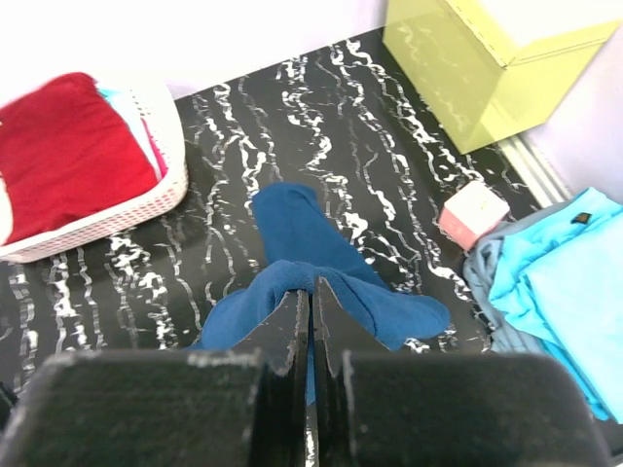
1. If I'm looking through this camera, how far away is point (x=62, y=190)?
around 0.572 m
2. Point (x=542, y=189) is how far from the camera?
around 0.578 m
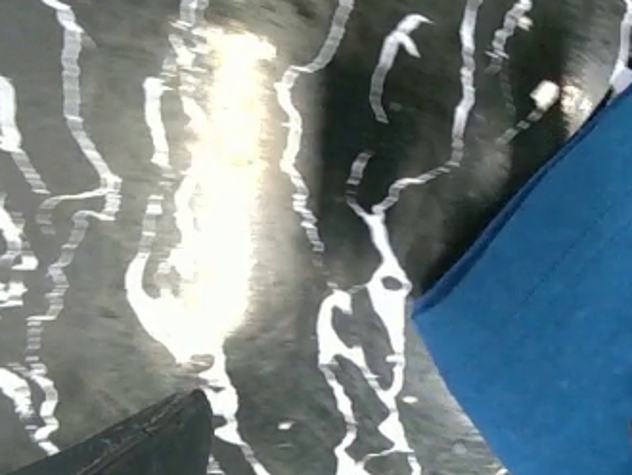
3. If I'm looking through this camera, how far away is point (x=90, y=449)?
around 0.112 m
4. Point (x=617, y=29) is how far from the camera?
around 0.184 m
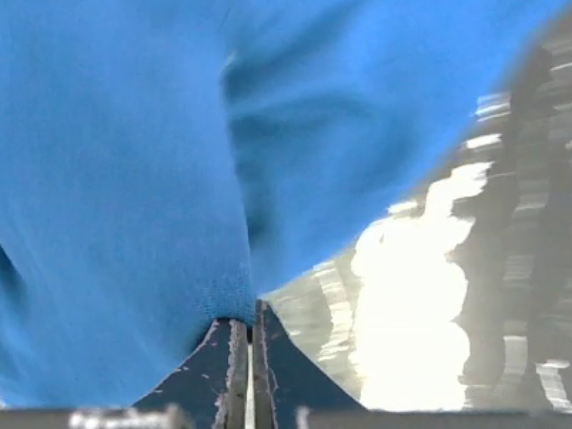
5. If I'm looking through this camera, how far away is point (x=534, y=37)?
around 0.347 m
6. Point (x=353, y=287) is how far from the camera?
around 0.330 m
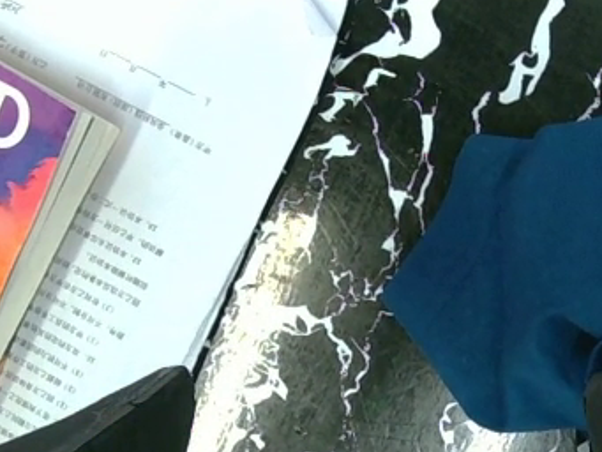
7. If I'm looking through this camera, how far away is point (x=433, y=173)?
around 0.297 m
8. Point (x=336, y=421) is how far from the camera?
around 0.301 m
